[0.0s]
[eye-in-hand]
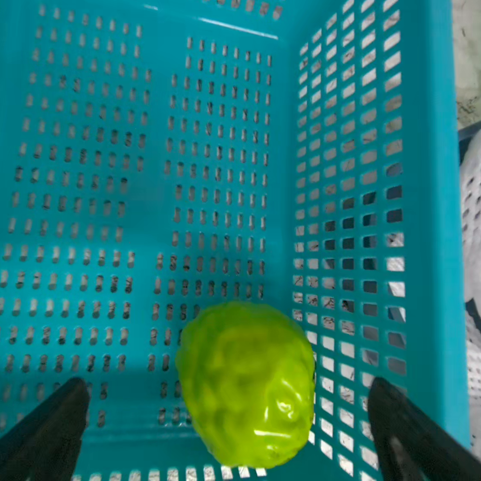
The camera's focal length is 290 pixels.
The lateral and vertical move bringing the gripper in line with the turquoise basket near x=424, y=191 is 88 millimeters to the right and 46 millimeters up.
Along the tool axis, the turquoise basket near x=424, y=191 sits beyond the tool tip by 56 millimeters.
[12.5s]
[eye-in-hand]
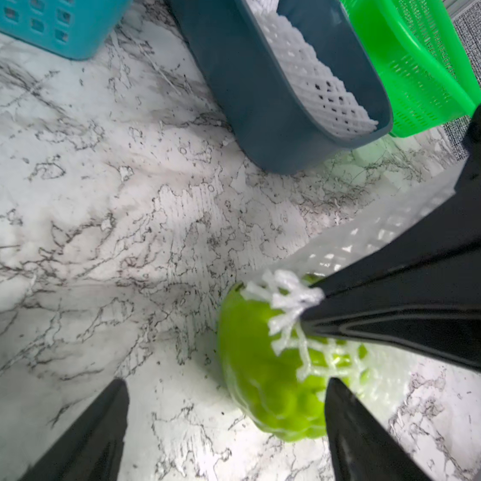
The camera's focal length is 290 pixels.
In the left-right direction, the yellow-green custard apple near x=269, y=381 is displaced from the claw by 19 millimeters to the right.
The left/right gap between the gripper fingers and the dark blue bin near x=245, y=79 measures 17 millimeters to the right.
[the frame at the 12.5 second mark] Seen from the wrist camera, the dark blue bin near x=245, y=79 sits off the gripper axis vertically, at 85 millimeters up.
